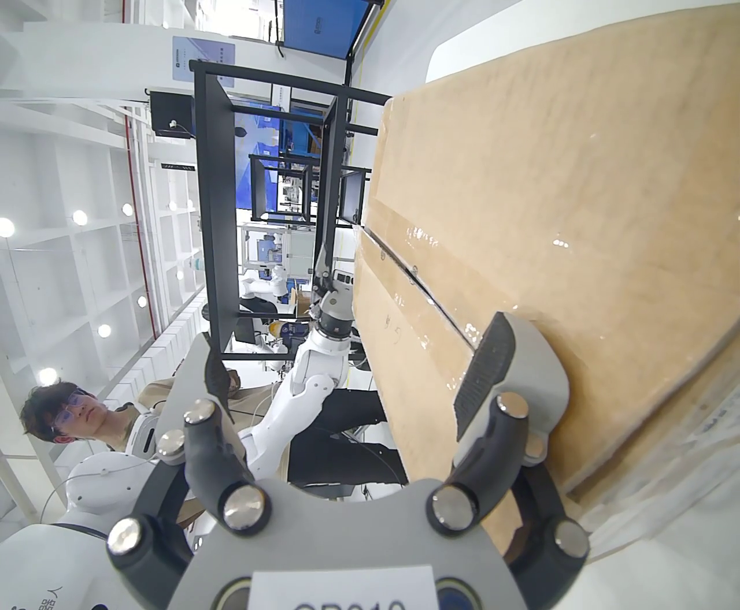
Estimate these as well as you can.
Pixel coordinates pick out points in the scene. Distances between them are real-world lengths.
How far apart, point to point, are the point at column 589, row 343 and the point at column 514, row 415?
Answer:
4.3 centimeters
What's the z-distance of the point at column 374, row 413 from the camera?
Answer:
100.5 centimeters
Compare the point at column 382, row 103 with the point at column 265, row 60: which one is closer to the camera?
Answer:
the point at column 382, row 103
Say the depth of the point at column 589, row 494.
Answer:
8.4 centimeters
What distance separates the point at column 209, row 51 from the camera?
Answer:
298.5 centimeters
